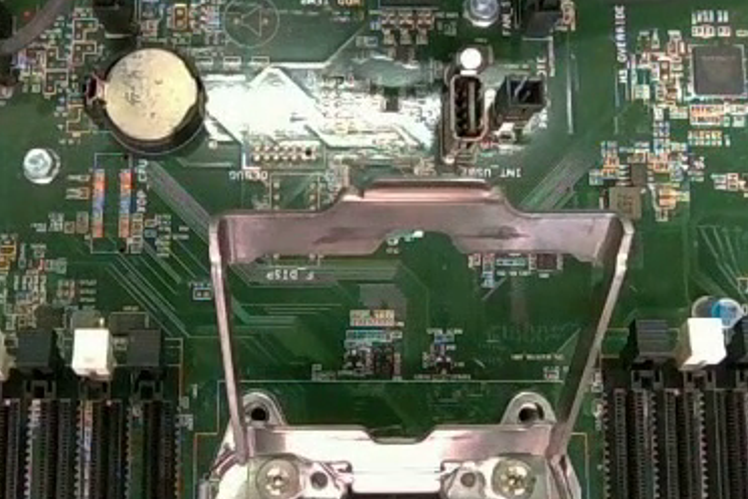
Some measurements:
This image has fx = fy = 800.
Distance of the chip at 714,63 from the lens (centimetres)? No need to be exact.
Maybe 17 cm.

